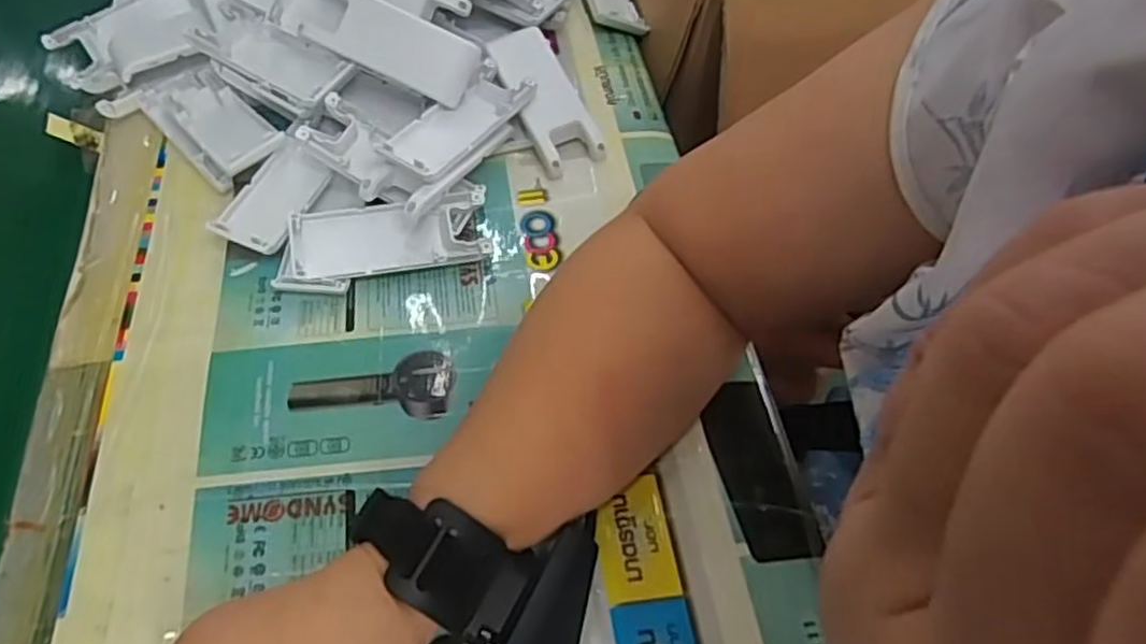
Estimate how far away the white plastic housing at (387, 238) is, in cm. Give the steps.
Edges: (283, 274), (486, 237)
Physical span ≈ 11.3 cm
Apparent span = √((486 - 283)² + (274 - 237)²) = 206 px
Focal length ≈ 740 px
Distance = focal length × physical span / apparent span = 740 × 11.3 / 206 = 40.6 cm
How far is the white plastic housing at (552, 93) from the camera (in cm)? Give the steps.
Edges: (491, 41), (560, 175)
Physical span ≈ 9.2 cm
Apparent span = √((560 - 491)² + (175 - 41)²) = 151 px
Distance = focal length × physical span / apparent span = 740 × 9.2 / 151 = 45.1 cm
